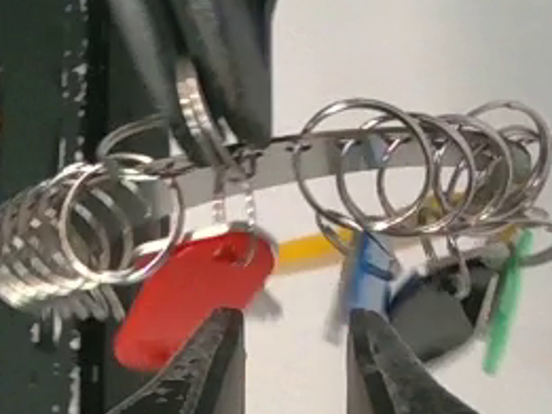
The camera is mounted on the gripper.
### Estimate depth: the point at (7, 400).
~0.396 meters

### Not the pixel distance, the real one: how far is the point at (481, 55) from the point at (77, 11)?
~0.194 meters

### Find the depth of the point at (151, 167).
~0.152 meters

